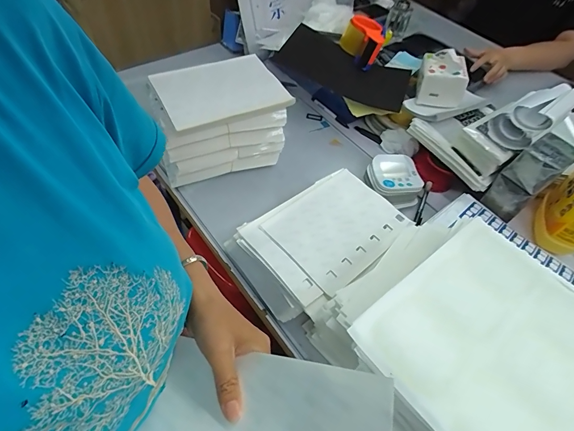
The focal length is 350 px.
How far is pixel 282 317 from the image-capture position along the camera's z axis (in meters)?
0.55

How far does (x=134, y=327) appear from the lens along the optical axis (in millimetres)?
238

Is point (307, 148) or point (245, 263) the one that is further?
point (307, 148)

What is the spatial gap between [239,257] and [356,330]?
0.875ft

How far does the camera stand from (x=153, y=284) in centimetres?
25.2

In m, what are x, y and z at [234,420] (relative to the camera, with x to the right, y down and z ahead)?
(-0.046, 0.176, 0.297)

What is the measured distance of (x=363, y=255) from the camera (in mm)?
578

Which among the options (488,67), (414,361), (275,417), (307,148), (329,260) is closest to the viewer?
(275,417)

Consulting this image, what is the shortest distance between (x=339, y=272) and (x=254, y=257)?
0.14 m

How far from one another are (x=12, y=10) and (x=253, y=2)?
2.627ft

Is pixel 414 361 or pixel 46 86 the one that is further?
pixel 414 361

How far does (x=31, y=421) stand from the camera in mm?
182

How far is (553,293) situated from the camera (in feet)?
1.42

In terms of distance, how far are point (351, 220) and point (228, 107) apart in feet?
0.97

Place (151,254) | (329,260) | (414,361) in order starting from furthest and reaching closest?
(329,260), (414,361), (151,254)

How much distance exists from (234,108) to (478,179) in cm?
46.8

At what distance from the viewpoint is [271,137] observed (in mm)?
654

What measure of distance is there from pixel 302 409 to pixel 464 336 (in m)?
0.21

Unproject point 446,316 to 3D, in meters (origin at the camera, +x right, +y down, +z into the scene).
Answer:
(0.180, 0.115, 0.406)

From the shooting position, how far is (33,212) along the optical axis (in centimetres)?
19.0

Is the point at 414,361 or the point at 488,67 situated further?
the point at 488,67

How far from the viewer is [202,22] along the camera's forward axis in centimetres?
135.4

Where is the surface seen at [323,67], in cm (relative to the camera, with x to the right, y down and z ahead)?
(9.0, -37.1, 87.7)
